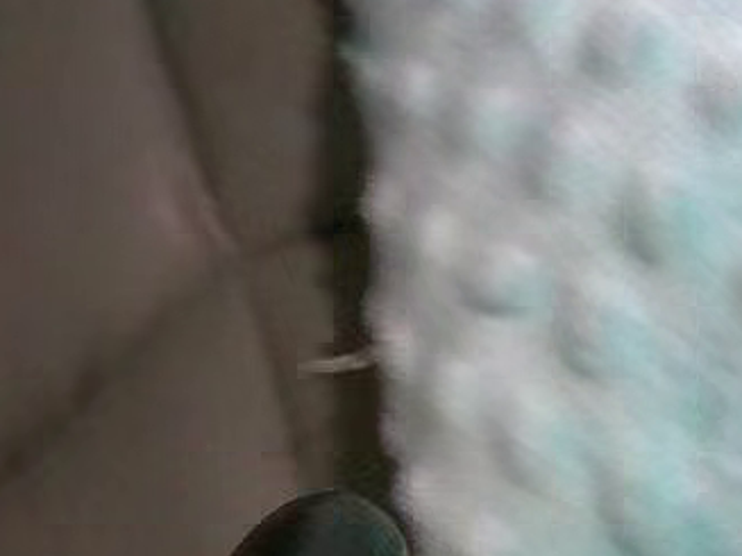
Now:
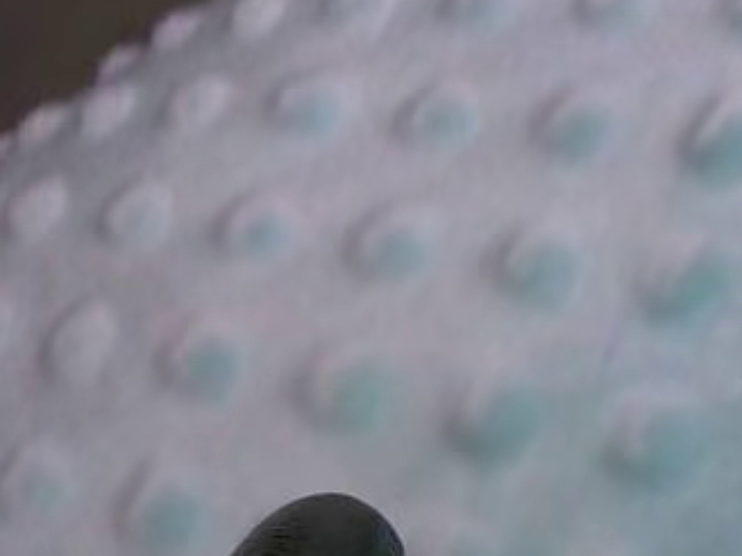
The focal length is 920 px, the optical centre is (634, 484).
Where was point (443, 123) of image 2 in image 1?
out of view
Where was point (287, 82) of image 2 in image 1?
out of view
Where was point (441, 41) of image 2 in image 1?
out of view
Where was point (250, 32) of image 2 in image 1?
out of view
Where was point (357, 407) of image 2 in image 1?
out of view
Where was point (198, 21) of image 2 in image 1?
out of view
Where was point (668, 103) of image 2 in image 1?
out of view
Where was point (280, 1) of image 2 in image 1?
out of view
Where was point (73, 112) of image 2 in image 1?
out of view
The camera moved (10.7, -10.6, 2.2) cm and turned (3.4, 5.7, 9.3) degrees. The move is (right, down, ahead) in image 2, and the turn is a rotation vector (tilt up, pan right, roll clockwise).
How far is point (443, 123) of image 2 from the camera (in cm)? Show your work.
Match in image 1: out of view, so can't triangulate
Depth by eye ≈ 12.4 cm
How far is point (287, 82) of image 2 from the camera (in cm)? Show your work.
Match in image 1: out of view, so can't triangulate
Depth by eye ≈ 13.0 cm
